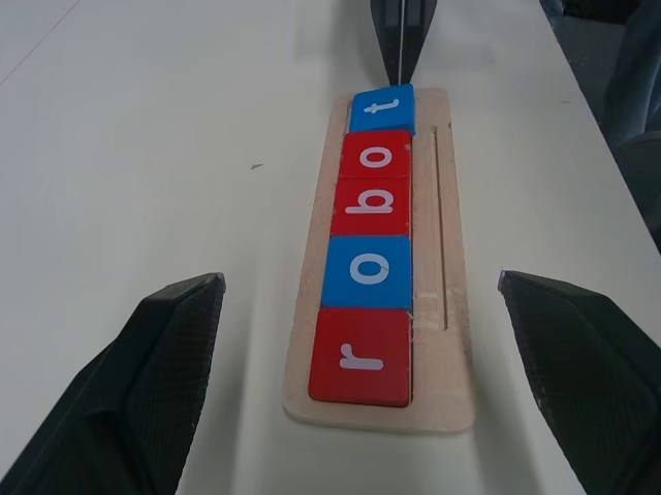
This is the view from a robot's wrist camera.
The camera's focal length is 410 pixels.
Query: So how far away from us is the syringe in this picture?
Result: I'd need a view that shows the syringe, and this one doesn't.
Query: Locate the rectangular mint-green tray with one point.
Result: I can't tell, because I don't see any rectangular mint-green tray.
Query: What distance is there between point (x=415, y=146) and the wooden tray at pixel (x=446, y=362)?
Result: About 10.2 cm apart.
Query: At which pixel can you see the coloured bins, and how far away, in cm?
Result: I'd need a view that shows the coloured bins, and this one doesn't.
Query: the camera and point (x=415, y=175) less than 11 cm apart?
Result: No
